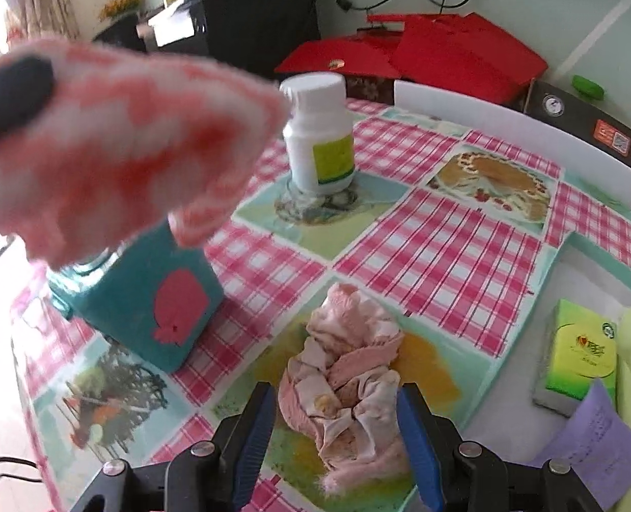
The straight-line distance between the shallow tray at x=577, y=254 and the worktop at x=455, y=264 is 9.9 cm.
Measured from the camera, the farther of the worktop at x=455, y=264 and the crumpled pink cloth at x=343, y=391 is the worktop.
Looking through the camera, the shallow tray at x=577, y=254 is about 16.8 cm away.
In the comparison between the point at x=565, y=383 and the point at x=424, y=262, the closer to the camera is the point at x=565, y=383.
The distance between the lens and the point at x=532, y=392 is 12.3 cm.
